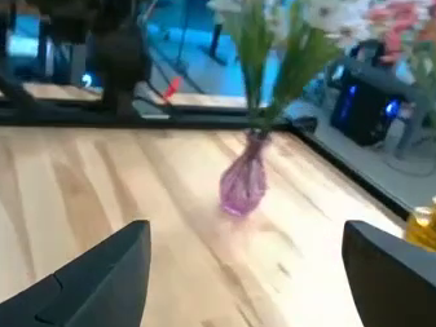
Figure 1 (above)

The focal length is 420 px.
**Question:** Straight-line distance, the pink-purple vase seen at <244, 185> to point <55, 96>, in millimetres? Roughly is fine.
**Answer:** 401

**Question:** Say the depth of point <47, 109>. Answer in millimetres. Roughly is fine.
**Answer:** 649

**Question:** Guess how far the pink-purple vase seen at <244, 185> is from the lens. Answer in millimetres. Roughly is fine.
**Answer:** 542

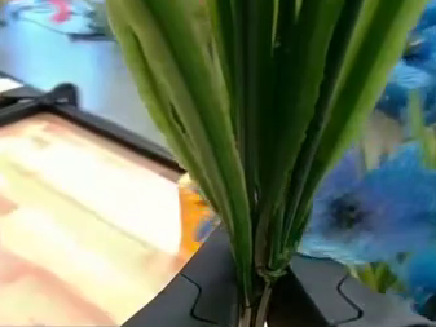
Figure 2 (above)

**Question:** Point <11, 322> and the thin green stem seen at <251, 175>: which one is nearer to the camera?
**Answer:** thin green stem seen at <251, 175>

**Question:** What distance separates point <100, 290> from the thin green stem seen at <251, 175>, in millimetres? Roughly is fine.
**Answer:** 372

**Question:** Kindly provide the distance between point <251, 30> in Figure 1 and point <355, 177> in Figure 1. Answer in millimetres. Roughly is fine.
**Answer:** 391

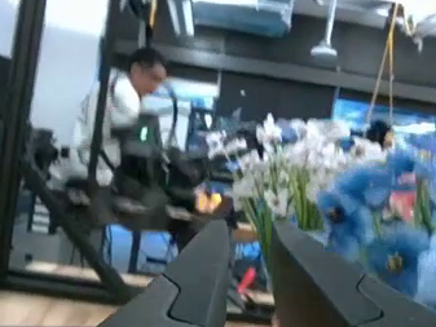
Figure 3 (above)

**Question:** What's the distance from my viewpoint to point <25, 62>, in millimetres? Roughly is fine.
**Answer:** 722

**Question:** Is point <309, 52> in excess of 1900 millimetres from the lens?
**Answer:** yep

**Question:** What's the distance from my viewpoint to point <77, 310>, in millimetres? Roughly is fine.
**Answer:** 728

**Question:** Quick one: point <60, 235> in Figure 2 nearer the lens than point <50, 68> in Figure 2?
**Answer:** yep

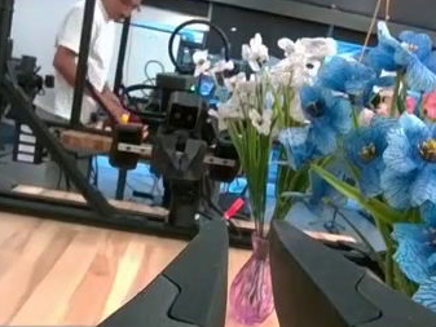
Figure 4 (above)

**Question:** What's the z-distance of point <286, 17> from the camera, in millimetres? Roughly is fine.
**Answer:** 4204

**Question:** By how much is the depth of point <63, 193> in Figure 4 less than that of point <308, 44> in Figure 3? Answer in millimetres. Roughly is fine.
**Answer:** 3644

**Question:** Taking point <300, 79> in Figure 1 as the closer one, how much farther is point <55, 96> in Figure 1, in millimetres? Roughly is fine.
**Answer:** 272

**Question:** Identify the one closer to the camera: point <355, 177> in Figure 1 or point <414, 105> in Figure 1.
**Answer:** point <355, 177> in Figure 1

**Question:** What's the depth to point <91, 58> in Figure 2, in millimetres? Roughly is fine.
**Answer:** 3359

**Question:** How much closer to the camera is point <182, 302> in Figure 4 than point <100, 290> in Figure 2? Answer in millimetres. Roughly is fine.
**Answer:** 344

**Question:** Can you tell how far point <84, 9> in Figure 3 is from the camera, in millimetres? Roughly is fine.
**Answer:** 3556

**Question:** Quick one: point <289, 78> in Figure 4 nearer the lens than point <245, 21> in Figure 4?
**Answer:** yep

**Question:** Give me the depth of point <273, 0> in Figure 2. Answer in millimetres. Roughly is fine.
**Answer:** 65

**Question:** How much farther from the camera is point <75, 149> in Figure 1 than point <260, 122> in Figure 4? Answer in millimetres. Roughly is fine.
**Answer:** 143

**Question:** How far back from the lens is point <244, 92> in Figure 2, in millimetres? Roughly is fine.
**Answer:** 70

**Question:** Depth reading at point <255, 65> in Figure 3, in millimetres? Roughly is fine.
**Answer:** 4432

